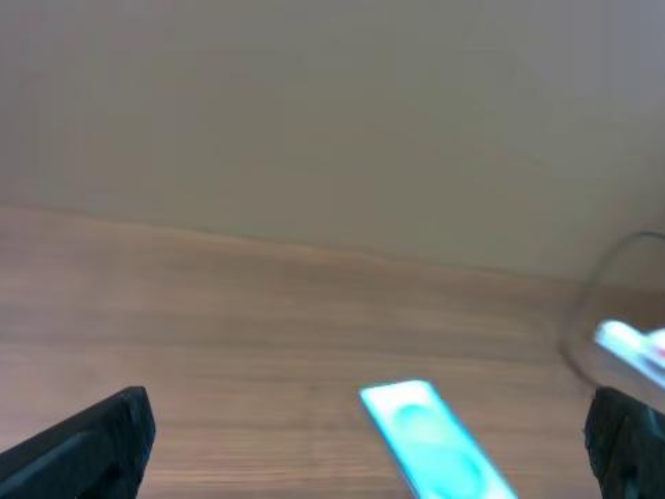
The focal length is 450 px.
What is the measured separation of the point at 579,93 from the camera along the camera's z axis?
0.589 metres

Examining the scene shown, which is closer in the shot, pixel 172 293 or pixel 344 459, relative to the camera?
pixel 344 459

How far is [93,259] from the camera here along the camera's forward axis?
0.501 m

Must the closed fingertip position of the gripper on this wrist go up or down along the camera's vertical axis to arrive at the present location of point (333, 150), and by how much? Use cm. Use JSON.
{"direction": "up", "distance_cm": 16.3}

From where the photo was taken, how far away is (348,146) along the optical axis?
0.590m

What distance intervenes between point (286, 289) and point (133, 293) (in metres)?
0.157

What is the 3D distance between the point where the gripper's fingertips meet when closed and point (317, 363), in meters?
0.330

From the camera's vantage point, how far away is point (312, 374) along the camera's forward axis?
40.2cm

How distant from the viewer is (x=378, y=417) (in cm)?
35.9

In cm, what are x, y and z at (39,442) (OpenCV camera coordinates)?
(-4.4, 2.9, 7.1)

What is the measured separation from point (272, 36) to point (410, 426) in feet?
1.449

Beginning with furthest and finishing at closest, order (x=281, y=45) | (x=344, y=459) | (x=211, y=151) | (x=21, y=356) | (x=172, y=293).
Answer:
(x=211, y=151) > (x=281, y=45) > (x=172, y=293) > (x=21, y=356) > (x=344, y=459)

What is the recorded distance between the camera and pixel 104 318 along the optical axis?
1.372ft

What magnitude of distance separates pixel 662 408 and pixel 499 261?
302 mm

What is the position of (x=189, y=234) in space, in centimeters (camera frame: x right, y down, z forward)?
(-18.3, -1.9, 60.0)

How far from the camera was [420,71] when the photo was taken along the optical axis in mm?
556

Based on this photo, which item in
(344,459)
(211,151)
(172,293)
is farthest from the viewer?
(211,151)

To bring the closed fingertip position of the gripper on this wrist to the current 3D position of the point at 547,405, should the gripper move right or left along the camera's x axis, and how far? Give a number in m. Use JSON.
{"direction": "right", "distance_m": 0.205}

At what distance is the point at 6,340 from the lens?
1.220 ft

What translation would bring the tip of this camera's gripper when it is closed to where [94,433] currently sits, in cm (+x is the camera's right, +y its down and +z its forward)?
(-4.8, -0.3, -1.6)

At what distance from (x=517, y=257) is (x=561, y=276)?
0.330ft

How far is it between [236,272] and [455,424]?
29.9cm

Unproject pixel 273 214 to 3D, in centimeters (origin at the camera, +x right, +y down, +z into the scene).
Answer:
(-7.8, -4.8, 62.1)

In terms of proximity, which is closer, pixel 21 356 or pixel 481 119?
pixel 21 356

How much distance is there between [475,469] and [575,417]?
15.6 cm

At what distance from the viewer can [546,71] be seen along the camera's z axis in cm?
57.1
